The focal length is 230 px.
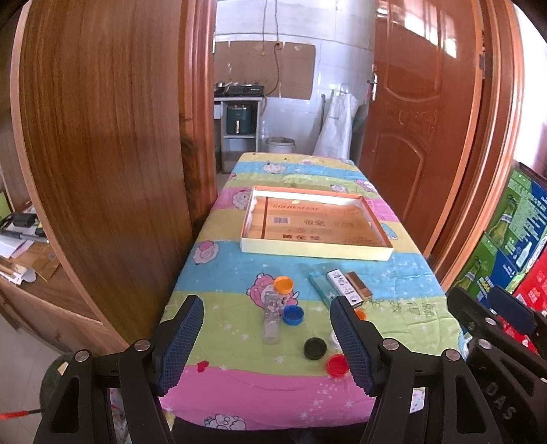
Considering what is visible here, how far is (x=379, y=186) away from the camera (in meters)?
1.193

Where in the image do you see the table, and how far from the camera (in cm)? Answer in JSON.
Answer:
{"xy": [272, 396], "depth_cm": 20.7}

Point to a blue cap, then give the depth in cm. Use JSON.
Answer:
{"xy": [293, 315], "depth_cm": 30.3}

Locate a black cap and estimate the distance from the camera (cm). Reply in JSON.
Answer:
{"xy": [315, 348], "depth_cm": 25.6}

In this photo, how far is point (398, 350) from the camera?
0.216 ft

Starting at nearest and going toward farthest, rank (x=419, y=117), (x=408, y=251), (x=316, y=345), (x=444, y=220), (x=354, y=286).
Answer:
(x=316, y=345) → (x=354, y=286) → (x=408, y=251) → (x=444, y=220) → (x=419, y=117)

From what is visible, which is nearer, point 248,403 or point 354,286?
point 248,403

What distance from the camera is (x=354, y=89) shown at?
211.1 centimetres

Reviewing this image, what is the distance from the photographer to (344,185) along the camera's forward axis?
0.727m

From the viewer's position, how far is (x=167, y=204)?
1.113ft

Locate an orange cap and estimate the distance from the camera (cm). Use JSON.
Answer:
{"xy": [284, 283], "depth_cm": 35.3}

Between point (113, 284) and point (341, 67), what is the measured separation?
2.667m

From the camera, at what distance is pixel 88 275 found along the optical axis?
151 millimetres

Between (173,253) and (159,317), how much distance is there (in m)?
0.116

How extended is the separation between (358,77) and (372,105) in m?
1.261

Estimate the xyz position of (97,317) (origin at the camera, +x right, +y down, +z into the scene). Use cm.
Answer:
(-18.6, 9.6, 16.9)

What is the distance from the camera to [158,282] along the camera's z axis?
305 millimetres

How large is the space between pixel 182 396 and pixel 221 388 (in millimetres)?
51

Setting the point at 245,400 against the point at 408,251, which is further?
the point at 408,251

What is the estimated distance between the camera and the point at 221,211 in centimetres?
54.1

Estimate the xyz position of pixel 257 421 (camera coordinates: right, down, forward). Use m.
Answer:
(-0.017, 0.224, 0.182)
